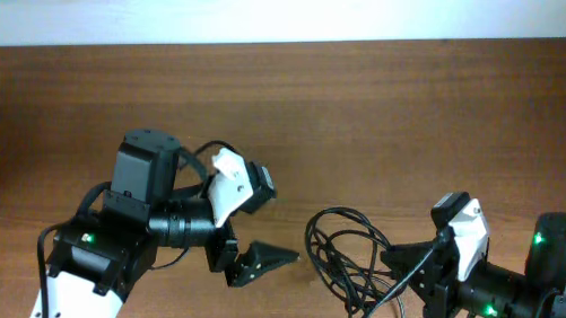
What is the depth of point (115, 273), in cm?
46.1
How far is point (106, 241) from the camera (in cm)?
47.5
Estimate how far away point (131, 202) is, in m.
0.508
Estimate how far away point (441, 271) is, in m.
0.553
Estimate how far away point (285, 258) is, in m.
0.604
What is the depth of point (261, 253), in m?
0.551
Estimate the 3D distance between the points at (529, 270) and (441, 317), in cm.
10.1
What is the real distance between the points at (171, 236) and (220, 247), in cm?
5.5
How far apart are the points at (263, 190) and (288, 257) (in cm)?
10.1
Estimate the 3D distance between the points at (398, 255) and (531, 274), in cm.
14.7
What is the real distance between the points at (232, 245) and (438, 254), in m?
0.225
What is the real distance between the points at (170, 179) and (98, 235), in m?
0.094
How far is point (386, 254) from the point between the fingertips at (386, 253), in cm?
0.7
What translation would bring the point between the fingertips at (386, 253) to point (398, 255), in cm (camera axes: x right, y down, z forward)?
0.7, 0.0, -2.3
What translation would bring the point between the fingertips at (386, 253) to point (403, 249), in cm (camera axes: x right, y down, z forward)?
1.3, -0.6, -2.5
